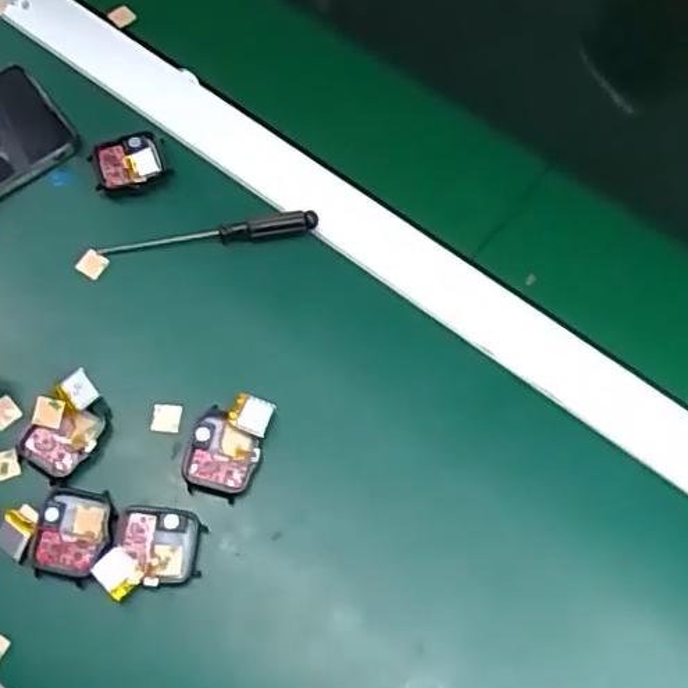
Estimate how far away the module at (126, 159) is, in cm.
50.0
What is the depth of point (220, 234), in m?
0.475
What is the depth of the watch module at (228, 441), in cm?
43.2
